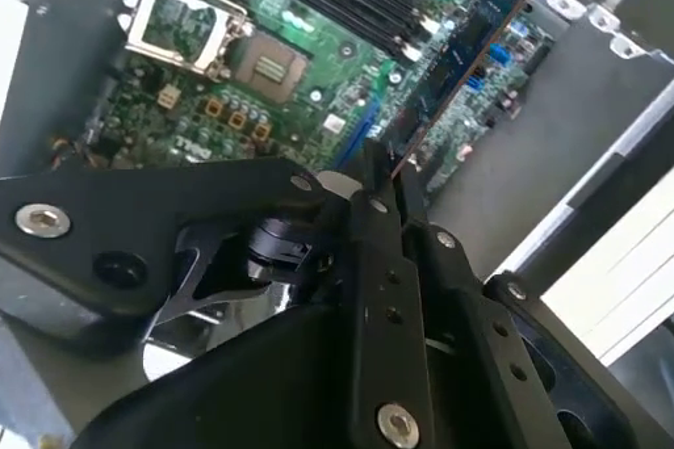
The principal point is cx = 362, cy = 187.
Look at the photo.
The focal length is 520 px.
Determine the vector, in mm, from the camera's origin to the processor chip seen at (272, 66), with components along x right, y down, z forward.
(-62, -85, 356)
